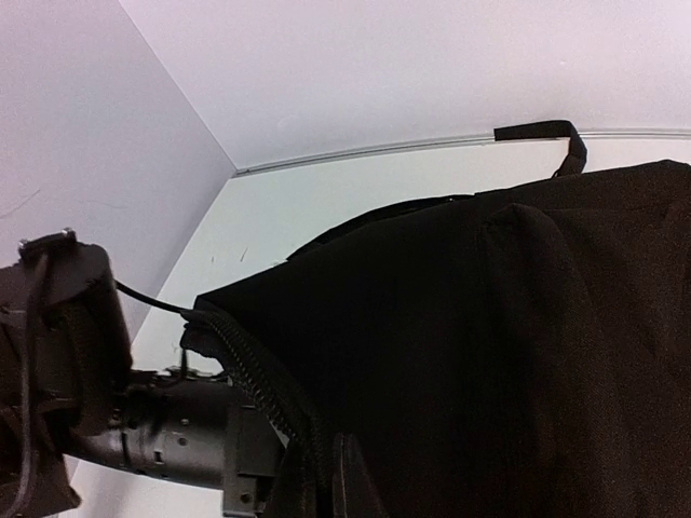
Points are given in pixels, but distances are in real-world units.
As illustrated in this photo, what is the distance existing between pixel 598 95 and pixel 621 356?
0.391 metres

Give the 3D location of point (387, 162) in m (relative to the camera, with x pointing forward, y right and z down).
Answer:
(0.524, 0.071, -0.141)

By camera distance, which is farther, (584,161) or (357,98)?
(357,98)

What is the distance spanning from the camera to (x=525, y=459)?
0.168 m

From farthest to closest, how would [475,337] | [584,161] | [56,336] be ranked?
[584,161]
[475,337]
[56,336]

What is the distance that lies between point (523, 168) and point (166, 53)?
0.604m

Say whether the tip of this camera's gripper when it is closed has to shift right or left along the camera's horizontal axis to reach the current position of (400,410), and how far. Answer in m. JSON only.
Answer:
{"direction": "right", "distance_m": 0.035}

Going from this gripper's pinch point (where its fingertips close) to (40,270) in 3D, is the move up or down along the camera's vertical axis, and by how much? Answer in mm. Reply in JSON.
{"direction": "up", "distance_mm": 47}

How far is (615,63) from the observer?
335 mm

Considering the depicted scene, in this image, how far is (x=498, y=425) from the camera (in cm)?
18.7

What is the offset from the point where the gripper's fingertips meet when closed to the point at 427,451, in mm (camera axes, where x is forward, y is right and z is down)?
(96, 49, 59)

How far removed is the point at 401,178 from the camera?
0.490m

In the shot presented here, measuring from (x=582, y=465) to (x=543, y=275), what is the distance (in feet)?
0.402

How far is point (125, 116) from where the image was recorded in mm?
516

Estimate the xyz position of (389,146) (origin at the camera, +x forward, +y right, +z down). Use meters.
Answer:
(0.572, 0.082, -0.181)

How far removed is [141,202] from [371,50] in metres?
0.430

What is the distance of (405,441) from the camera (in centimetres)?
19.4

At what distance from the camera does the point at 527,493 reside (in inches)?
6.18

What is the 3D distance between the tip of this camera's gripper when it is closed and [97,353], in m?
0.109

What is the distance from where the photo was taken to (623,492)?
12.6 centimetres

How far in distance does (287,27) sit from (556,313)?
0.490m

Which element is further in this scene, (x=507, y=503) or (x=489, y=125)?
(x=489, y=125)

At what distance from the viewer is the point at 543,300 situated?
0.692 ft

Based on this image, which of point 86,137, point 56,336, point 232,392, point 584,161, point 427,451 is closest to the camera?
point 56,336

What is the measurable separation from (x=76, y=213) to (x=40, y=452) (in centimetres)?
44.7

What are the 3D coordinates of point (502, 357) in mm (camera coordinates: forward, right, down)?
(207, 101, 60)

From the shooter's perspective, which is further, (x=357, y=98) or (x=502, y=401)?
(x=357, y=98)
